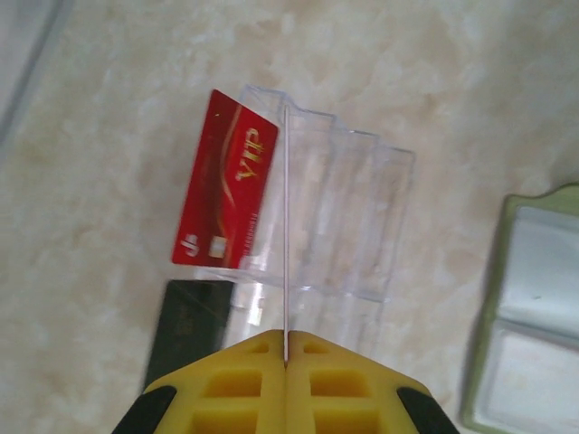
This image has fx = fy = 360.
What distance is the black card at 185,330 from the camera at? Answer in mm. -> 177 mm
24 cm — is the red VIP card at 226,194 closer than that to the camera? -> yes
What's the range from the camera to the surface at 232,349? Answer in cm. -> 7.9 cm
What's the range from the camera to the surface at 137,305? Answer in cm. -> 29.7 cm
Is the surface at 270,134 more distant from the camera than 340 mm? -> no
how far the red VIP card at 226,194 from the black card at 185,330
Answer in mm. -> 71 mm
